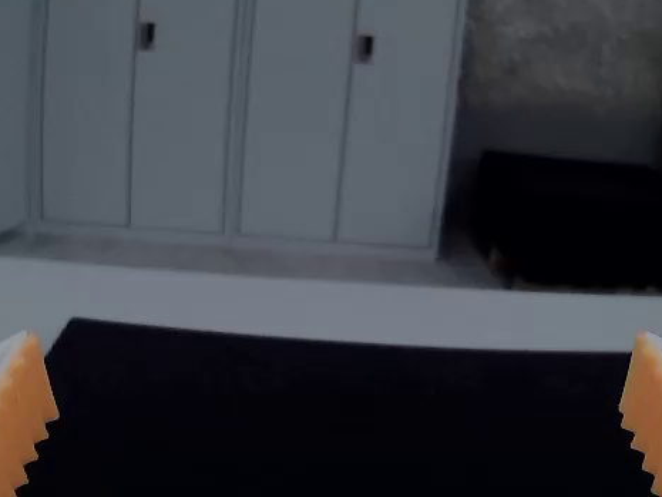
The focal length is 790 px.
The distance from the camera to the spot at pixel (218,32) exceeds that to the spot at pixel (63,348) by 8 ft.
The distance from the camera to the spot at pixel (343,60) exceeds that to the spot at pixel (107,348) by 8 ft.
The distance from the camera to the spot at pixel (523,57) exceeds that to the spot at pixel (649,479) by 11 ft.
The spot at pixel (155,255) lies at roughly 12 ft from the camera.
